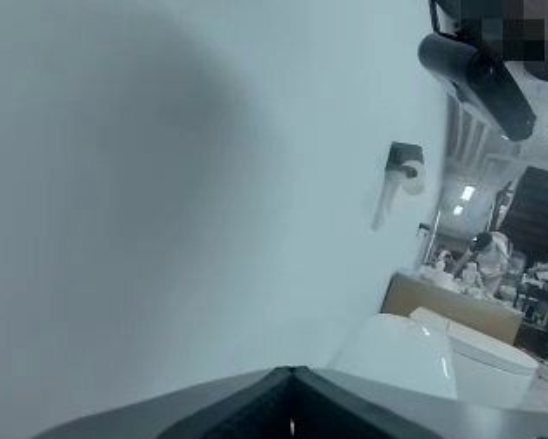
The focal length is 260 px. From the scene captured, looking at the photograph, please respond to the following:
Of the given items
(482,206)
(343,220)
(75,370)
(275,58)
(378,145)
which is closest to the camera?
(75,370)

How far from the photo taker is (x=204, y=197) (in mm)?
256

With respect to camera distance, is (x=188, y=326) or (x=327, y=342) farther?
(x=327, y=342)

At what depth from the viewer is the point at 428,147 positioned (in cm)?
159.1

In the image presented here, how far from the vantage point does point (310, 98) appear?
1.204 ft

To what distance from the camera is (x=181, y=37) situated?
19.3 cm

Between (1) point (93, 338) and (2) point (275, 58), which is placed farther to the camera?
(2) point (275, 58)

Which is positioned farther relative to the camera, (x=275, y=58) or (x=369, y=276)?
(x=369, y=276)

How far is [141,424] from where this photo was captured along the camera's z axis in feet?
0.19

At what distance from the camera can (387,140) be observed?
2.432ft

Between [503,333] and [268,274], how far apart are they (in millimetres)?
1543

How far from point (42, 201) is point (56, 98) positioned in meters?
0.07

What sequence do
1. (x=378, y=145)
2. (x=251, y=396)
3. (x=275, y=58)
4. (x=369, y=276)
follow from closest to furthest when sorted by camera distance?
(x=251, y=396) < (x=275, y=58) < (x=378, y=145) < (x=369, y=276)

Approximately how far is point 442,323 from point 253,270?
50.23 inches

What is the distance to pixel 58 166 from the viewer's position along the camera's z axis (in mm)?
147

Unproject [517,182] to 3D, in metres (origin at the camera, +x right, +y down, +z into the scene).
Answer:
(4.052, -0.696, 3.426)

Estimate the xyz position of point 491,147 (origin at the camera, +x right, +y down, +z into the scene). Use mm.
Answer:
(3016, -1062, 2991)

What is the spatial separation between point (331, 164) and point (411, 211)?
1296 millimetres

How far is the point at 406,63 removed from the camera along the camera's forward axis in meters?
0.76

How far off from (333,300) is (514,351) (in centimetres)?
111.4

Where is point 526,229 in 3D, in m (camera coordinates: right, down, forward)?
(4.331, 0.096, 3.455)

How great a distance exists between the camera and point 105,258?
0.19m

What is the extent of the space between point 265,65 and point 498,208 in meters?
5.71
